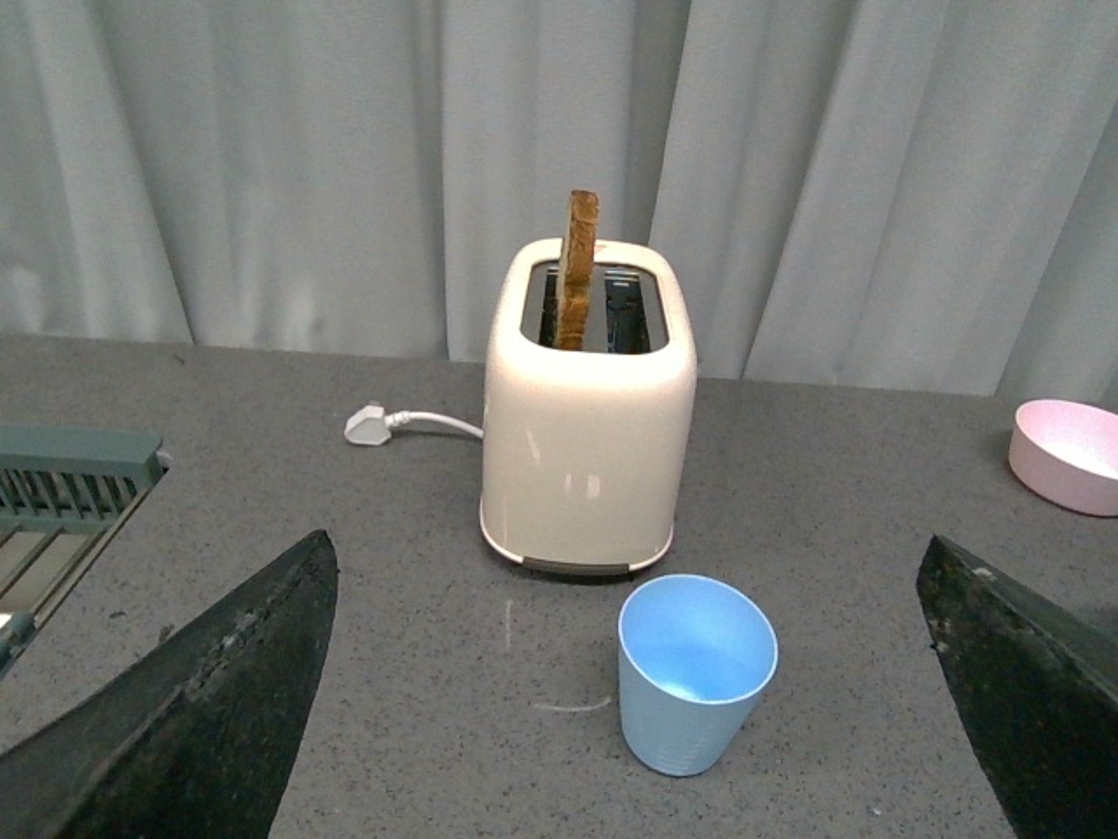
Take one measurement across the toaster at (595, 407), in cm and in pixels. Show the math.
True size ≈ 12.6 cm
Edge pixels: (485, 401), (691, 413)
Size in pixels = √((691 − 485)² + (413 − 401)²) = 206 px
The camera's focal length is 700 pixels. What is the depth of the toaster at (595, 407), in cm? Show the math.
Distance = focal length × true size ÷ size in pixels = 700 × 12.6 ÷ 206 = 42.8 cm
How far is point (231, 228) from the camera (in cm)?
68.1
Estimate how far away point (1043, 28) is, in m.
0.541
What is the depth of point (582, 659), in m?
0.430
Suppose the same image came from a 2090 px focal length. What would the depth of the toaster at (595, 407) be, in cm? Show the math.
Distance = focal length × true size ÷ size in pixels = 2090 × 12.6 ÷ 206 = 127.8 cm
